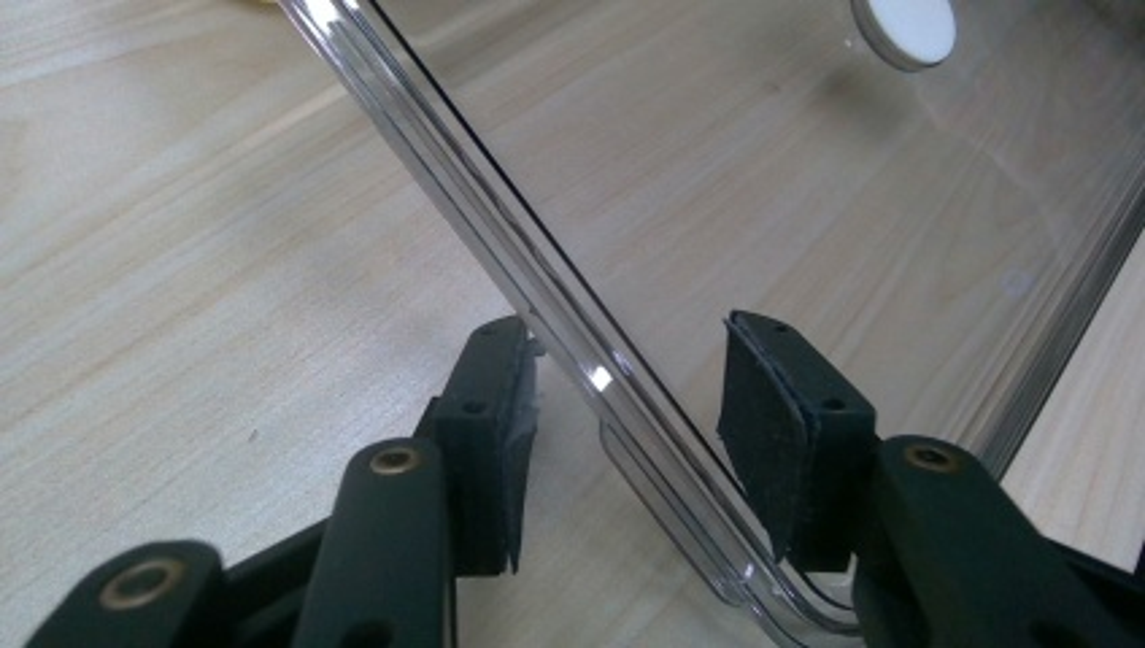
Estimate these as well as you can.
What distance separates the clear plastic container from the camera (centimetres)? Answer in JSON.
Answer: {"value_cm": 16.2}
